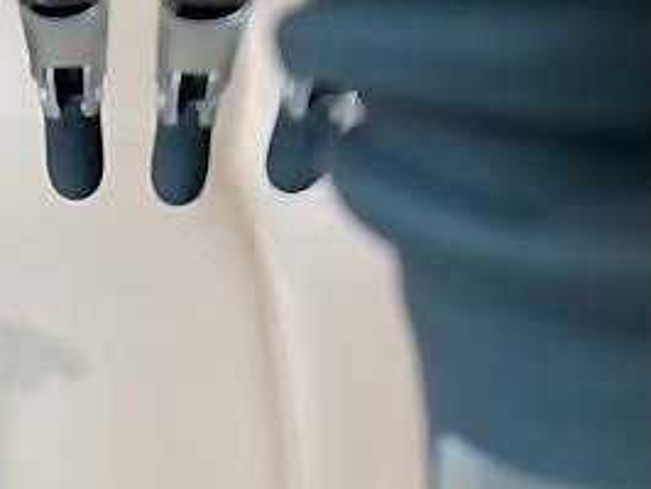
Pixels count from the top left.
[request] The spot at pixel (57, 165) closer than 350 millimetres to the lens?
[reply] Yes
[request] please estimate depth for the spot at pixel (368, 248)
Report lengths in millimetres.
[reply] Approximately 351 millimetres
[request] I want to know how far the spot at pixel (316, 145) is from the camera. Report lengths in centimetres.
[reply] Approximately 16 centimetres
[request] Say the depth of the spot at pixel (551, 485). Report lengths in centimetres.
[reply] Approximately 7 centimetres
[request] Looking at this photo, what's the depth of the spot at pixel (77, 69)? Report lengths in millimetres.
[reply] Approximately 159 millimetres
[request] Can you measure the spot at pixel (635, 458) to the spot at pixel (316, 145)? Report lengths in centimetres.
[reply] Approximately 10 centimetres
